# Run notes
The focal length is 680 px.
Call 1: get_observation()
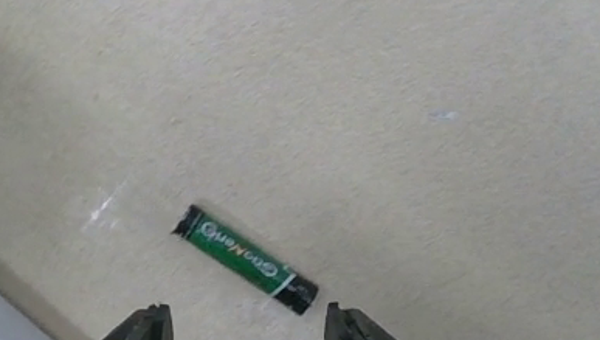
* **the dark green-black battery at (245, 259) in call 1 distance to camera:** 190 mm
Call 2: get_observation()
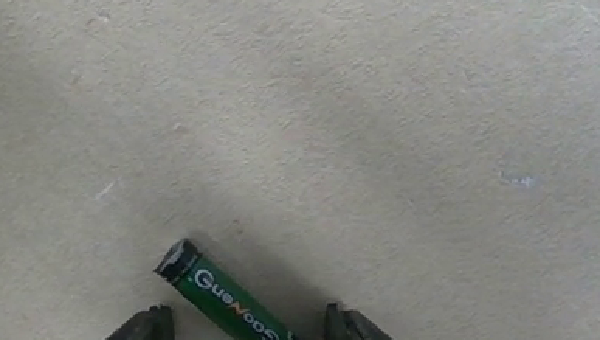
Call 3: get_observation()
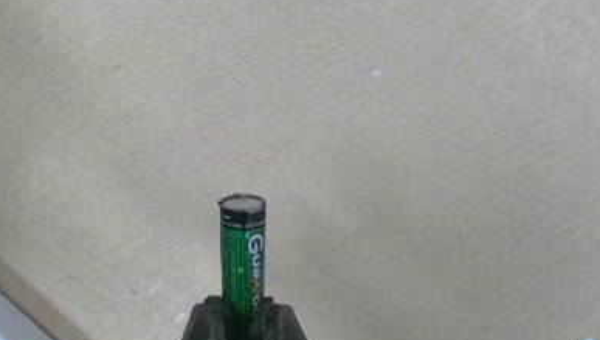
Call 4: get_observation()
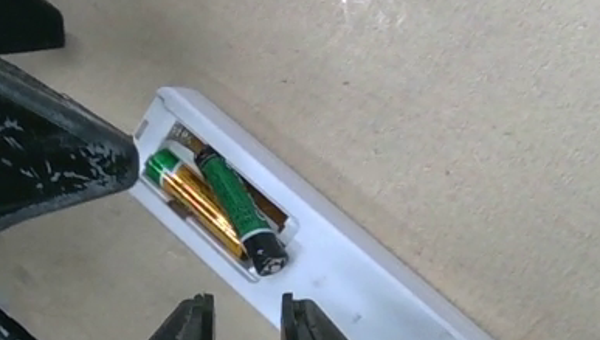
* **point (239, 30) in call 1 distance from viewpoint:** 183 mm
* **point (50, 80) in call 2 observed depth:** 139 mm
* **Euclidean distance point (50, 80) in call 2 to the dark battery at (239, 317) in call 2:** 64 mm
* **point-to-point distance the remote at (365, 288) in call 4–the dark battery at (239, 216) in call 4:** 40 mm
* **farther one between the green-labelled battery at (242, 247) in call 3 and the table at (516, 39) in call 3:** The table
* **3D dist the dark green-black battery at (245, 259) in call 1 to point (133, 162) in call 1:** 42 mm
